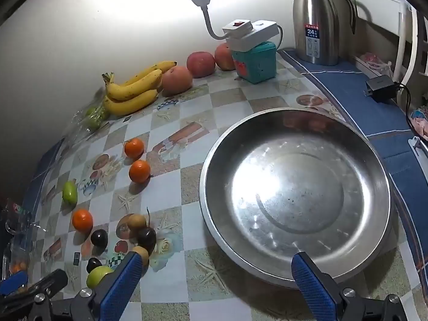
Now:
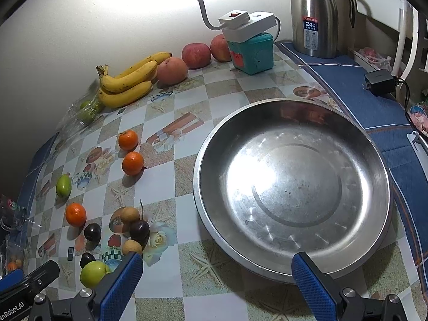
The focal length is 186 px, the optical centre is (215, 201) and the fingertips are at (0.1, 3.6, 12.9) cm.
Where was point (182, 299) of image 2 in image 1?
[188, 303]
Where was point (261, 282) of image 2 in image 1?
[264, 287]
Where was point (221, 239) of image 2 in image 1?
[225, 245]
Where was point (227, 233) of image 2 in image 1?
[232, 239]
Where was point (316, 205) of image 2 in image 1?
[318, 213]
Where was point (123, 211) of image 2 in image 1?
[130, 217]
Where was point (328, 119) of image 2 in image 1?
[330, 128]
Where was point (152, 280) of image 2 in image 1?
[158, 285]
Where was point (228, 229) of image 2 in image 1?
[232, 235]
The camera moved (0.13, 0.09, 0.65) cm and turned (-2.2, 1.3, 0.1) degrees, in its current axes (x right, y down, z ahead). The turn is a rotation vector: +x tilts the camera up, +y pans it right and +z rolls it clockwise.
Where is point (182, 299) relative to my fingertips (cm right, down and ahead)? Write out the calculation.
Match in image 1: (188, 303)
Lens distortion: too large to triangulate
Estimated depth ≈ 18.1 cm
Right of the camera ≈ -3.6 cm
Down from the camera ≈ 10.6 cm
From the fingertips = (right, down, depth) - fingertips = (-3.6, 10.6, 18.1) - (0.1, 3.6, 12.9) = (-3.7, 7.0, 5.2) cm
Between the fingers? no
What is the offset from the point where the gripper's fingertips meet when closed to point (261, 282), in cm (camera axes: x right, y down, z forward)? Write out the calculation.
Match in image 1: (264, 287)
Lens distortion: too large to triangulate
Estimated depth ≈ 17.1 cm
Right of the camera ≈ 4.6 cm
Down from the camera ≈ 8.1 cm
From the fingertips = (right, down, depth) - fingertips = (4.6, 8.1, 17.1) - (0.1, 3.6, 12.9) = (4.5, 4.5, 4.2) cm
Between the fingers? no
